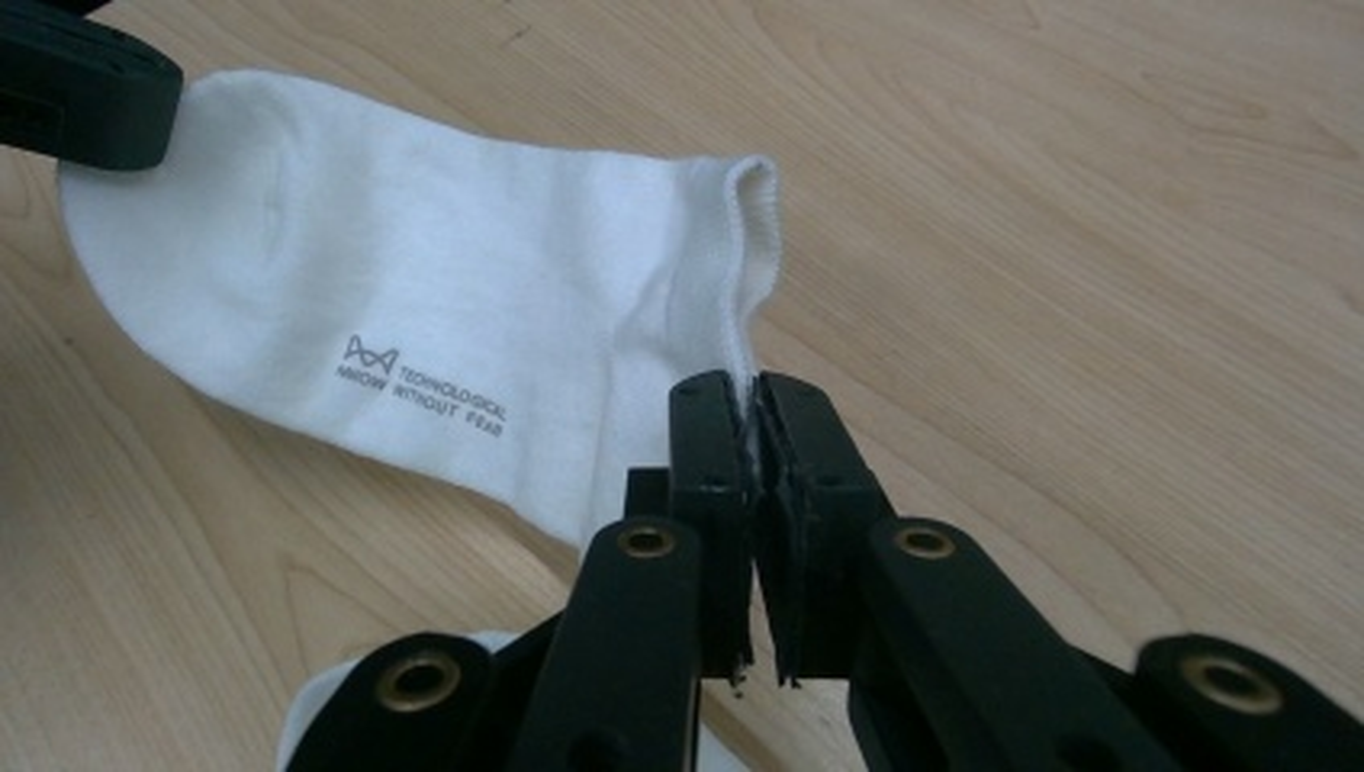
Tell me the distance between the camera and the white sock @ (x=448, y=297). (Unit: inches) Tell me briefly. It's roughly 6.3 inches from the lens.
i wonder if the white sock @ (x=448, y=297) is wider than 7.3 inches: no
